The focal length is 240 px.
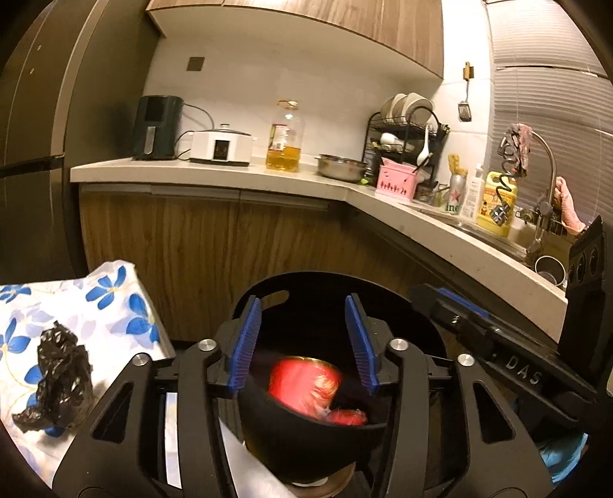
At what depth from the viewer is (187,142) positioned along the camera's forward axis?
98.2 cm

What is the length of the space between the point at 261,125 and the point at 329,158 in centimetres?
40.3

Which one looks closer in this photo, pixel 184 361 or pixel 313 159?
pixel 184 361

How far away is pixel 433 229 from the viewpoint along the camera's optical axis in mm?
381

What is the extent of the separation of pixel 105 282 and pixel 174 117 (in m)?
0.862

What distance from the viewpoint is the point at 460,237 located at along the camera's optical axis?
1.057 ft

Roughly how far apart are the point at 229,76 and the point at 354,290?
1.230 meters

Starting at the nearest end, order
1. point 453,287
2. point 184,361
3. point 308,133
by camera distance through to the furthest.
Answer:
point 184,361 < point 453,287 < point 308,133

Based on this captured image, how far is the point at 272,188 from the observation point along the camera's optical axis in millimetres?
689

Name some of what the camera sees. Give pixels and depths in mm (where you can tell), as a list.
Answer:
- red cylindrical metal can (305, 387)
- bin stand wood-grain cabinet doors (215, 246): 720 mm
- smooth pale stone tabletop (245, 174): 653 mm
- steel bowl (341, 167): 1059 mm
- crinkled black plastic bag (61, 379)
- round black plastic bin (306, 433): 118 mm

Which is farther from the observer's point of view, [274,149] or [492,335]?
[274,149]

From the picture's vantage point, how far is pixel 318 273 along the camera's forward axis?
0.314 metres

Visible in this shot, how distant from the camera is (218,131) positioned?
31.29 inches

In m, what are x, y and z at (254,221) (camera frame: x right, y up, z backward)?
(-0.156, 0.073, -0.727)

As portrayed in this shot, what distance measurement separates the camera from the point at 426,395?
0.053 metres

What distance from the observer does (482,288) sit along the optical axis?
0.935ft

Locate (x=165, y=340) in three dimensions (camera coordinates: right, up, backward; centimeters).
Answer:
(-17.8, -12.4, -24.4)

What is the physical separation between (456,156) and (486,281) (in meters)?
0.788
